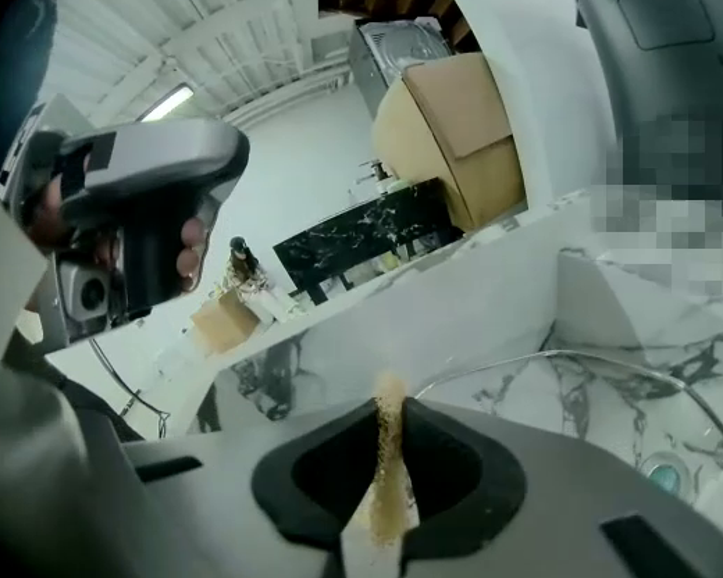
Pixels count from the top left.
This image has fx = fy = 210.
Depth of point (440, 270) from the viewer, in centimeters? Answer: roughly 13.9 cm
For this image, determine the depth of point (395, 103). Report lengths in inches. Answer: roughly 18.9 in
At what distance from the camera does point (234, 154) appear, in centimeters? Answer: roughly 8.4 cm
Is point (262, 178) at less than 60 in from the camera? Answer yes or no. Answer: no
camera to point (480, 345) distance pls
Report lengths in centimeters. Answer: roughly 17.3 cm
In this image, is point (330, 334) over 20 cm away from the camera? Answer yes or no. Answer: no
